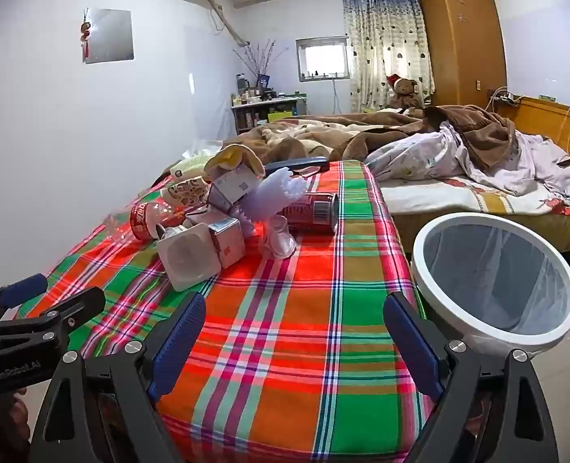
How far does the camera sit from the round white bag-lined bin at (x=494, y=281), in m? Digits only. 0.292
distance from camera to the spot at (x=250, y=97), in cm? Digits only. 237.6
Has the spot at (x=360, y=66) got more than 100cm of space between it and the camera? Yes.
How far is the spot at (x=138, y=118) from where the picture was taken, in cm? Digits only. 127.1
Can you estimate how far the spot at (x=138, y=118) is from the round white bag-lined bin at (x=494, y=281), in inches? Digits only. 70.7
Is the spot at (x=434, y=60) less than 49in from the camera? No.
